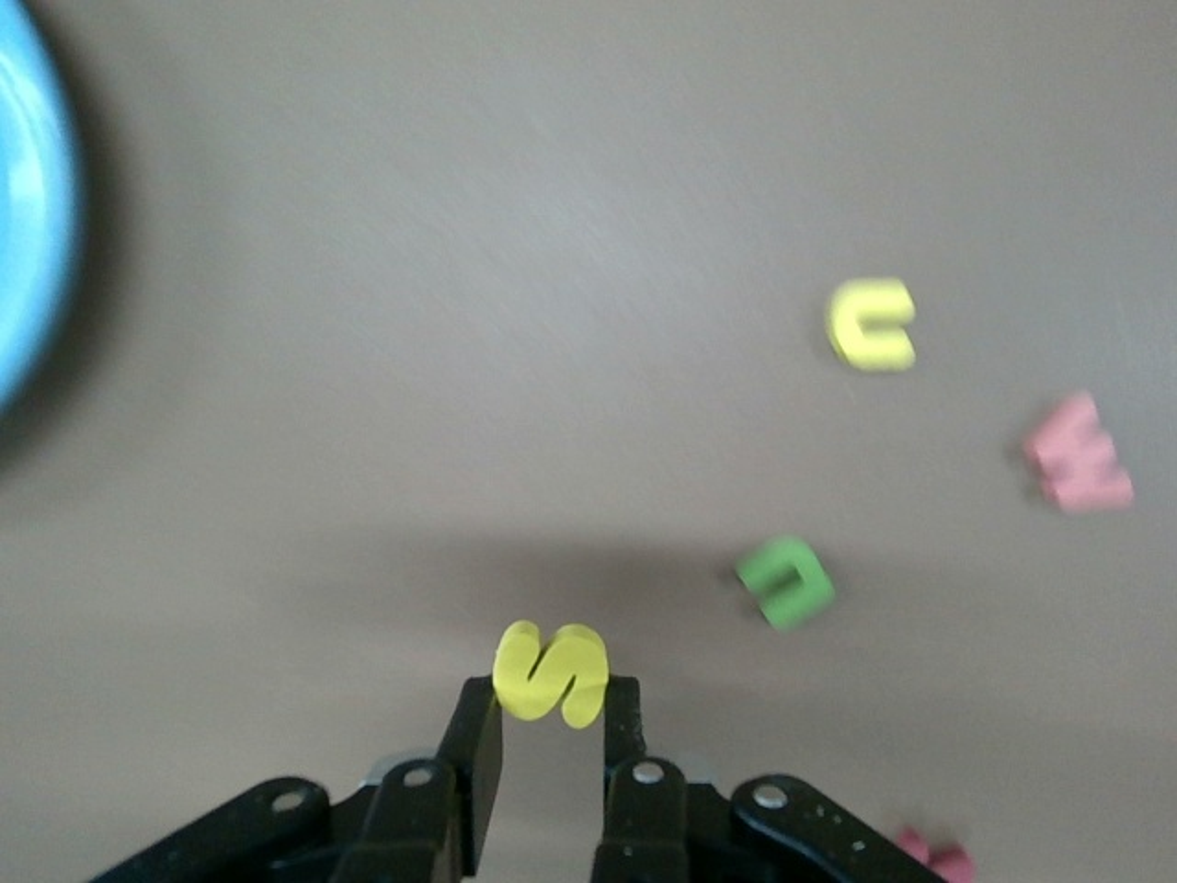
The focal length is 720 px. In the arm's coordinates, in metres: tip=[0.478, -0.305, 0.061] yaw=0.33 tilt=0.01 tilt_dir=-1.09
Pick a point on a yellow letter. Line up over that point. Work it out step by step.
Yellow letter: at (534, 676)
Spot straight below the gripper: (563, 616)
Error right in the image ~ -0.002 m
Error up in the image ~ 0.016 m (measured parallel to the ground, though from here the point appears below the landing spot)
Image right, in the arm's axes = (cos(yaw), sin(yaw)) = (cos(0.33), sin(0.33)) = (0.946, 0.324)
Image up, in the arm's axes = (-sin(yaw), cos(yaw)) = (-0.324, 0.946)
Move = error right * image right + error up * image up = -0.002 * (0.946, 0.324) + 0.016 * (-0.324, 0.946) = (-0.007, 0.014) m
Goal = tip + move = (0.478, -0.305) + (-0.007, 0.014) = (0.471, -0.291) m
Distance to move = sqrt((-0.007)**2 + 0.014**2) = 0.016 m
Lined up to begin with (within 0.02 m)? 0.016 < 0.02, so yes
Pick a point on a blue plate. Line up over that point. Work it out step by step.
Blue plate: at (39, 151)
Spot straight below the gripper: (563, 616)
Error right in the image ~ -0.144 m
Error up in the image ~ 0.144 m
Image right, in the arm's axes = (cos(yaw), sin(yaw)) = (cos(0.33), sin(0.33)) = (0.946, 0.324)
Image up, in the arm's axes = (-sin(yaw), cos(yaw)) = (-0.324, 0.946)
Move = error right * image right + error up * image up = -0.144 * (0.946, 0.324) + 0.144 * (-0.324, 0.946) = (-0.183, 0.090) m
Goal = tip + move = (0.478, -0.305) + (-0.183, 0.090) = (0.295, -0.215) m
Distance to move = sqrt((-0.183)**2 + 0.090**2) = 0.204 m
Lined up to begin with (within 0.02 m)? 0.204 >= 0.02, so no
